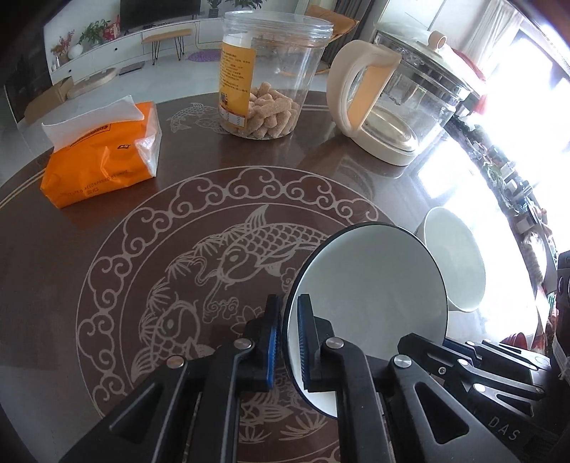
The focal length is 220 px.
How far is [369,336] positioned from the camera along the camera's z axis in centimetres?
13.5

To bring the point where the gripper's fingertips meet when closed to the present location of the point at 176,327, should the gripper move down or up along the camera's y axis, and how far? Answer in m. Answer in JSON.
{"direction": "down", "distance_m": 0.029}

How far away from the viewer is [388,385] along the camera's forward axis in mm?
60

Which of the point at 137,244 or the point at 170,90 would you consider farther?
the point at 170,90

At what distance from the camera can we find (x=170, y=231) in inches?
6.91

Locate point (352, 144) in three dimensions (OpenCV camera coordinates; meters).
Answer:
(0.095, -0.148, 0.287)

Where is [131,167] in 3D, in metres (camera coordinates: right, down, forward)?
(-0.152, -0.076, 0.164)

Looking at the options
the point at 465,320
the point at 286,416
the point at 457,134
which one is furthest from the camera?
the point at 457,134

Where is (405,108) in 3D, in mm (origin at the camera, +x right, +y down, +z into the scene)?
(155, -180, 217)

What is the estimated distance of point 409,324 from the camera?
0.133 metres

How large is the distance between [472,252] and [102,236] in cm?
39.7

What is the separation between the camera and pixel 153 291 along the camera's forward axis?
0.496 feet

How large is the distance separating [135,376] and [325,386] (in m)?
0.154

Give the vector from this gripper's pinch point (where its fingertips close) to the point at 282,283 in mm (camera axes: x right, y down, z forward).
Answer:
(-5, -3, 49)

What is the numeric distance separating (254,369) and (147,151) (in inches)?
8.13

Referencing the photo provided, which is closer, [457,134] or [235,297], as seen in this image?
[235,297]

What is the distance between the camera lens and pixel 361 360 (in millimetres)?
65

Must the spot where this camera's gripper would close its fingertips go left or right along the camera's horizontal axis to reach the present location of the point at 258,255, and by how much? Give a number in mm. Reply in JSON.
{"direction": "left", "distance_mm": 25}

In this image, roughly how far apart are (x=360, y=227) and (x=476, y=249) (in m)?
0.186

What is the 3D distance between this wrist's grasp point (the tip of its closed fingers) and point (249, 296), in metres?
0.050

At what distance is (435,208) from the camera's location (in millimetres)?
180

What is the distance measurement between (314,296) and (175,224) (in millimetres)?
138

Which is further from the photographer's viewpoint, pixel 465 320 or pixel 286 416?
pixel 465 320

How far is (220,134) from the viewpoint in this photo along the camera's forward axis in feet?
0.780

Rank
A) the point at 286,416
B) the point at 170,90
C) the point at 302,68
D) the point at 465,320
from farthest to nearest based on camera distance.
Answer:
the point at 170,90
the point at 465,320
the point at 302,68
the point at 286,416

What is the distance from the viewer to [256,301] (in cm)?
16.9

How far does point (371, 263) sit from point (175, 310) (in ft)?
0.491
